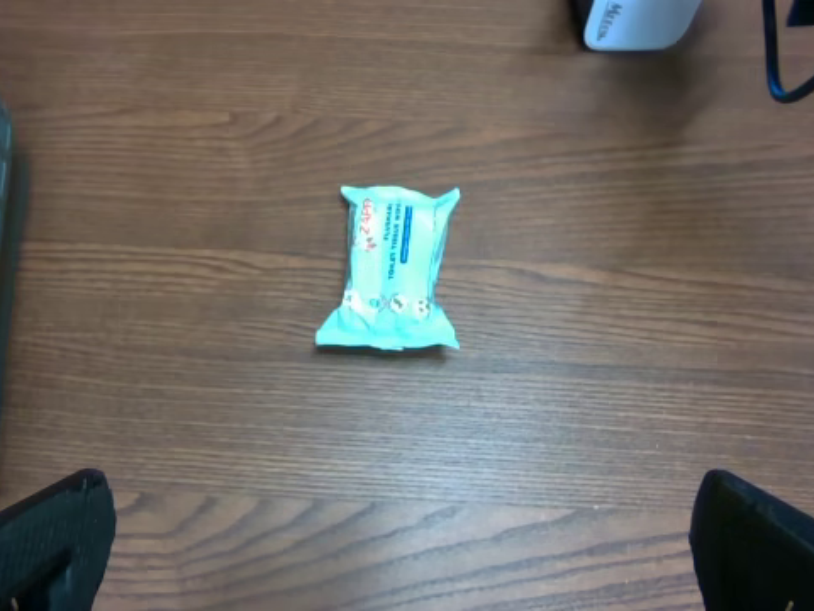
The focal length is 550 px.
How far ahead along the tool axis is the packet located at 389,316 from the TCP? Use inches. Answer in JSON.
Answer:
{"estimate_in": 9.1}
